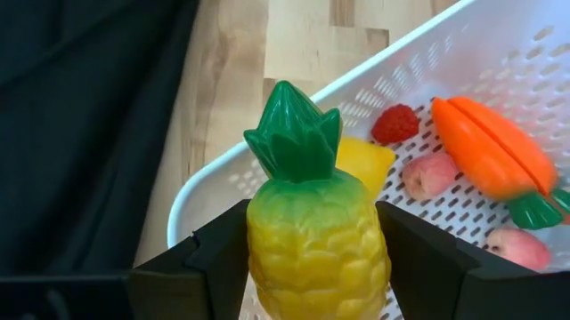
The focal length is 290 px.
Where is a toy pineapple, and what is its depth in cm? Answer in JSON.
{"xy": [317, 240], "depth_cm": 8.1}
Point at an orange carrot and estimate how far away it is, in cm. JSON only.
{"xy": [494, 156], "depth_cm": 17.0}
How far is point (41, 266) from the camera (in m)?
0.188
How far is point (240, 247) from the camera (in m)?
0.084
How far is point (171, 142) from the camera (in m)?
0.205
